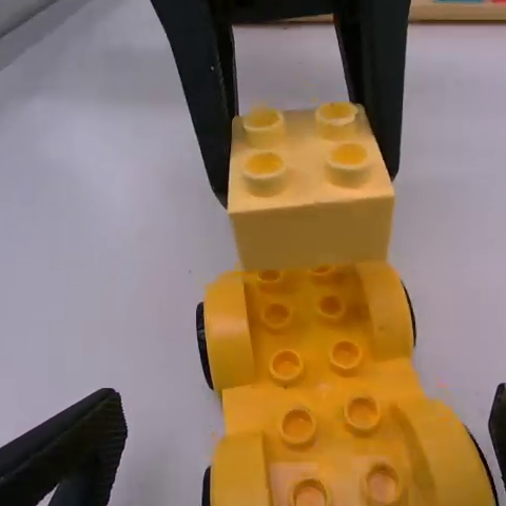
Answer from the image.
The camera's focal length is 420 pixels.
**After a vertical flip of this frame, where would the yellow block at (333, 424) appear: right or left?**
right

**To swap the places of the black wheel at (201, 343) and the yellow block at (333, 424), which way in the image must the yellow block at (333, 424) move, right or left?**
left

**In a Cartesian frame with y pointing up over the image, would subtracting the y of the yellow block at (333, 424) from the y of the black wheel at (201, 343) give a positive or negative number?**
positive

